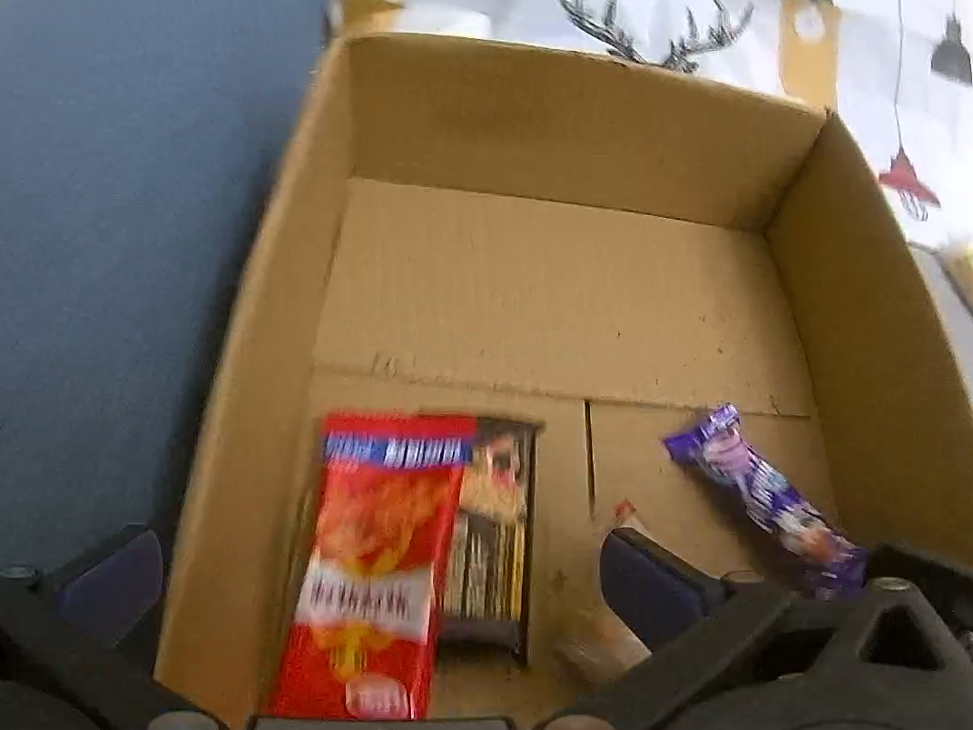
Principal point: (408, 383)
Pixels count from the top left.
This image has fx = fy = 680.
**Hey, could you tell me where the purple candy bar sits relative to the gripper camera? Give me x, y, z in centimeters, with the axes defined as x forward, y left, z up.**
(26.1, -16.4, -5.8)

